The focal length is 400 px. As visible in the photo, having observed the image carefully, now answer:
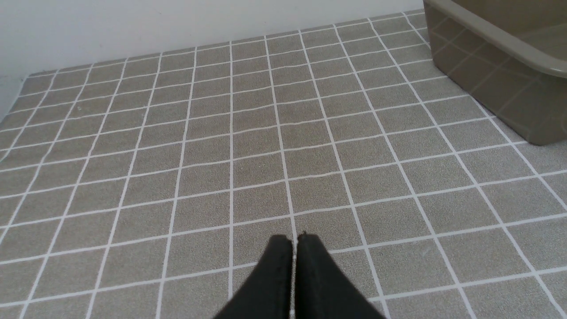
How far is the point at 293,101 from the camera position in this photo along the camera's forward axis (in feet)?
1.391

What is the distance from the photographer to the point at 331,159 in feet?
1.150

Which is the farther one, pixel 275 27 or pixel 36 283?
pixel 275 27

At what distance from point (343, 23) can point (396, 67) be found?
0.138 m

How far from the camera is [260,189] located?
33.3cm

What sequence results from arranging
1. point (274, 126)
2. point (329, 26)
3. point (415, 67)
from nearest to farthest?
point (274, 126)
point (415, 67)
point (329, 26)

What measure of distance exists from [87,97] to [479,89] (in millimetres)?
424

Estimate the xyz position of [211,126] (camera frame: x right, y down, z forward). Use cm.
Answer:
(-7.5, -3.9, 40.6)

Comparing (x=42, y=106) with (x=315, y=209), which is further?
(x=42, y=106)

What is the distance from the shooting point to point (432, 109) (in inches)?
15.33

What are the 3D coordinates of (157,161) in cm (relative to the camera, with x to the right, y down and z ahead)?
(-12.0, -0.3, 37.4)

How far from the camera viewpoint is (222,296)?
0.865 feet

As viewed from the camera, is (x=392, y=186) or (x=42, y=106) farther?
(x=42, y=106)

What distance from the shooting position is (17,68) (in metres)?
0.536

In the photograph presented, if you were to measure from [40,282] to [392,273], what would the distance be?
9.70 inches

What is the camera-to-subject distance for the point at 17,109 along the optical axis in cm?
47.0

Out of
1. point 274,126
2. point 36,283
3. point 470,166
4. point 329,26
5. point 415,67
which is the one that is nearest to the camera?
point 36,283

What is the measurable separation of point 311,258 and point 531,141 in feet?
1.025

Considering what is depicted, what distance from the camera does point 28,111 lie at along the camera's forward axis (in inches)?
18.22

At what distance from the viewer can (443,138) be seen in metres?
0.358

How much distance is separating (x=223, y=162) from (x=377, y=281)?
0.564ft

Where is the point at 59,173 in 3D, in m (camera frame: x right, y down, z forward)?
(-0.210, 0.008, 0.375)

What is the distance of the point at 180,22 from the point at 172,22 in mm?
11
